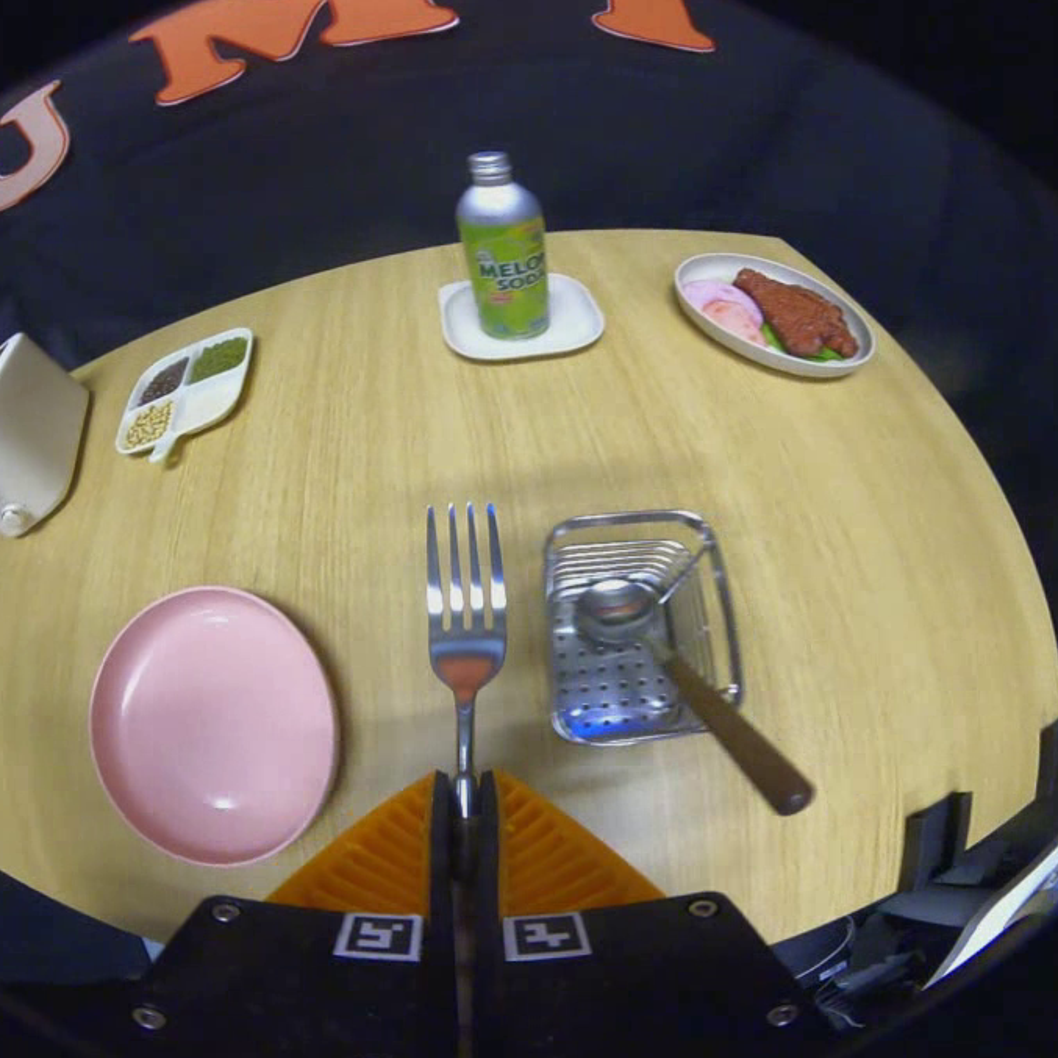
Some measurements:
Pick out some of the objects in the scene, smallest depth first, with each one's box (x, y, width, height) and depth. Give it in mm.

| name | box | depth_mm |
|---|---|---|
| metal wire basket | [544, 509, 198, 236] | 264 |
| green soda bottle | [456, 152, 94, 187] | 271 |
| spoon with brown handle | [574, 578, 240, 238] | 278 |
| pink plate | [89, 586, 247, 281] | 301 |
| brown fried meat | [733, 269, 127, 89] | 340 |
| white divided dish | [438, 273, 167, 88] | 395 |
| white divided dish | [116, 327, 140, 136] | 425 |

